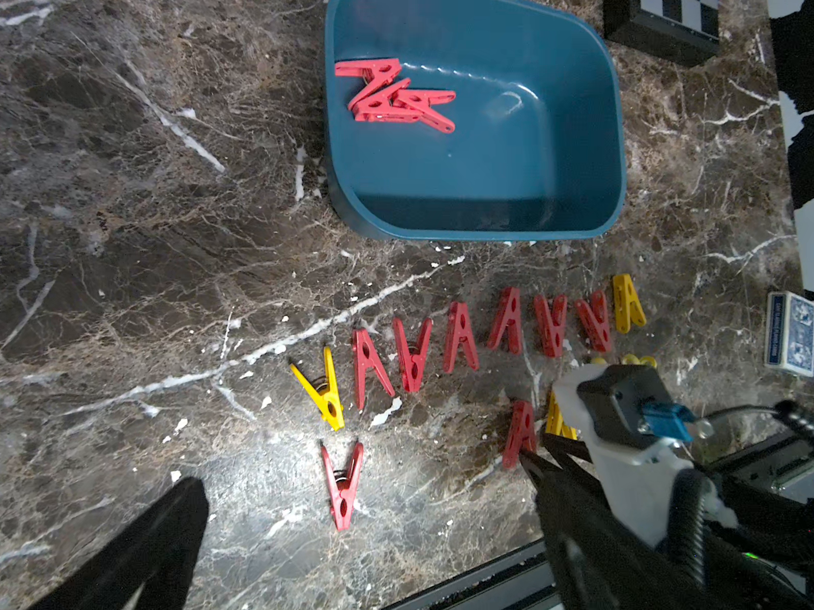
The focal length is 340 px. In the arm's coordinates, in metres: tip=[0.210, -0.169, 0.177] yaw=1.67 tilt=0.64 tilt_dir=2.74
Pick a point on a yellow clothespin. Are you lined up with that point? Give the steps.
Yellow clothespin: pixel (327, 401)
Going straight down, the gripper lands at: (293, 388)
Error right in the picture ≈ 0.022 m
Error up in the picture ≈ -0.007 m
Picture right, in the arm's axes = (cos(yaw), sin(yaw)) = (cos(1.67), sin(1.67)) = (-0.099, 0.995)
Picture up, in the arm's axes = (-sin(yaw), cos(yaw)) = (-0.995, -0.099)
Move = error right * picture right + error up * picture up = 0.022 * (-0.099, 0.995) + (-0.007) * (-0.995, -0.099) = (0.005, 0.023) m
New position = tip + move = (0.210, -0.169) + (0.005, 0.023) = (0.215, -0.146) m
Length of the move = sqrt(0.005^2 + 0.023^2) = 0.024 m
Lined up (within 0.02 m)? 0.024 >= 0.02, so no
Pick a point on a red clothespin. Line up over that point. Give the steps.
Red clothespin: pixel (412, 357)
Going straight down, the gripper lands at: (293, 388)
Error right in the picture ≈ 0.089 m
Error up in the picture ≈ 0.020 m
Picture right, in the arm's axes = (cos(yaw), sin(yaw)) = (cos(1.67), sin(1.67)) = (-0.099, 0.995)
Picture up, in the arm's axes = (-sin(yaw), cos(yaw)) = (-0.995, -0.099)
Move = error right * picture right + error up * picture up = 0.089 * (-0.099, 0.995) + 0.020 * (-0.995, -0.099) = (-0.029, 0.087) m
New position = tip + move = (0.210, -0.169) + (-0.029, 0.087) = (0.181, -0.082) m
Length of the move = sqrt((-0.029)^2 + 0.087^2) = 0.092 m
Already lined up (within 0.02 m)? 0.092 >= 0.02, so no
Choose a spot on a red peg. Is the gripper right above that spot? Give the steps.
Red peg: pixel (506, 318)
Going straight down, the gripper lands at: (293, 388)
Error right in the picture ≈ 0.182 m
Error up in the picture ≈ 0.047 m
Picture right, in the arm's axes = (cos(yaw), sin(yaw)) = (cos(1.67), sin(1.67)) = (-0.099, 0.995)
Picture up, in the arm's axes = (-sin(yaw), cos(yaw)) = (-0.995, -0.099)
Move = error right * picture right + error up * picture up = 0.182 * (-0.099, 0.995) + 0.047 * (-0.995, -0.099) = (-0.065, 0.176) m
New position = tip + move = (0.210, -0.169) + (-0.065, 0.176) = (0.145, 0.007) m
Length of the move = sqrt((-0.065)^2 + 0.176^2) = 0.188 m
Lined up (within 0.02 m)? 0.188 >= 0.02, so no
